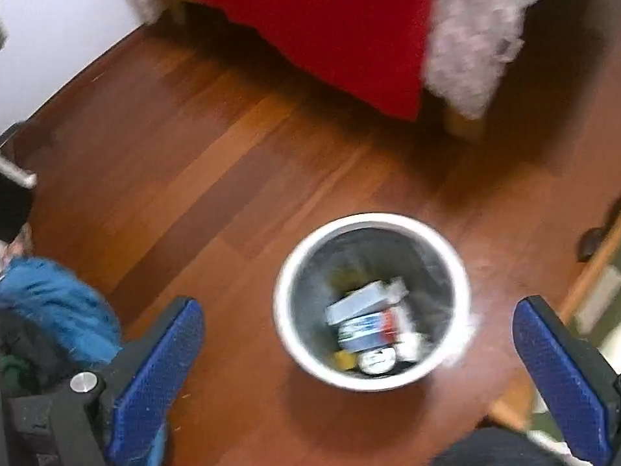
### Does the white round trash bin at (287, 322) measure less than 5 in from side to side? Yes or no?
No.

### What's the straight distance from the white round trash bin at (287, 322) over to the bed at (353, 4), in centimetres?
65.7 cm.

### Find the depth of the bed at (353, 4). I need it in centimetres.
80.1 cm.

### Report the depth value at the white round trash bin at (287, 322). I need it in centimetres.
47.4 cm.

